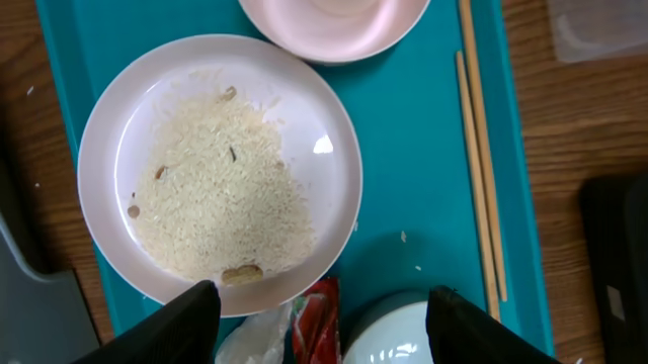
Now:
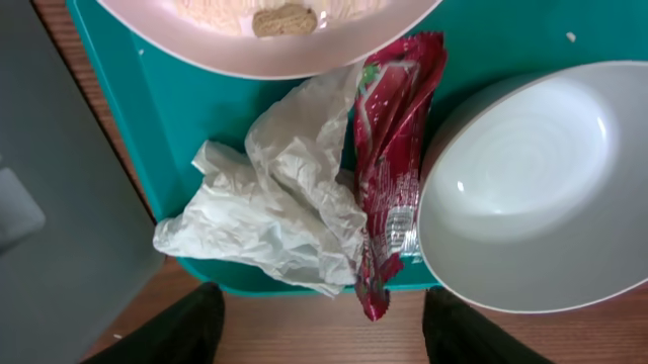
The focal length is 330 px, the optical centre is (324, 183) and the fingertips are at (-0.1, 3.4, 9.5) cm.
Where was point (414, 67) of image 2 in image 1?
[324, 298]
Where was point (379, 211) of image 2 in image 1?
out of view
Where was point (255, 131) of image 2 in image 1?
[222, 353]
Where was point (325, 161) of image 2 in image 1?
out of view
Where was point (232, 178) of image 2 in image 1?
out of view
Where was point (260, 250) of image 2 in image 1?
out of view
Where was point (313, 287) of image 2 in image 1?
out of view
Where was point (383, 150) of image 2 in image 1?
[311, 357]
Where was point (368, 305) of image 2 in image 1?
out of view
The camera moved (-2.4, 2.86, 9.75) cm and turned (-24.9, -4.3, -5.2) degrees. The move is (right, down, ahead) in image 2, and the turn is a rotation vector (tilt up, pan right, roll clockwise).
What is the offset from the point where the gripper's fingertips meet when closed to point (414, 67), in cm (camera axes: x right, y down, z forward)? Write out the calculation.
Match in image 1: (324, 298)
Lens distortion: small
With the camera's turn undone = (324, 298) rotated by (24.9, 4.3, 5.2) degrees = (345, 151)
Shift in y = 151 - 67 = 84 px
Pixels from centre = 151 - 183 = -32 px
Depth = (focal length * move down - pixels from centre * move ahead) / shift = (330 * 2.86 - (-32) * 9.75) / 84 = (943.8 - (-312)) / 84 = 1255.8 / 84 = 14.9 cm
Right of the camera = (x - centre x) * depth / focal length = (414 - 324) * 14.9 / 330 = 4.1 cm
Down from the camera = (y - centre y) * depth / focal length = (67 - 183) * 14.9 / 330 = -5.2 cm
From the fingertips = (right, down, depth) - fingertips = (4.1, -5.2, 14.9) - (-0.1, 3.4, 9.5) = (4.2, -8.6, 5.4) cm
Between the fingers? no
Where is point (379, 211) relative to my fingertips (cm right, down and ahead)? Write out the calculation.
Match in image 1: out of view, so can't triangulate
Depth by eye: about 18.3 cm
Right of the camera = (x - centre x) * depth / focal length = (379 - 324) * 18.3 / 330 = 3.0 cm
Down from the camera = (y - centre y) * depth / focal length = (211 - 183) * 18.3 / 330 = 1.6 cm
From the fingertips = (right, down, depth) - fingertips = (3.0, 1.6, 18.3) - (-0.1, 3.4, 9.5) = (3.1, -1.8, 8.8) cm
Between the fingers? no
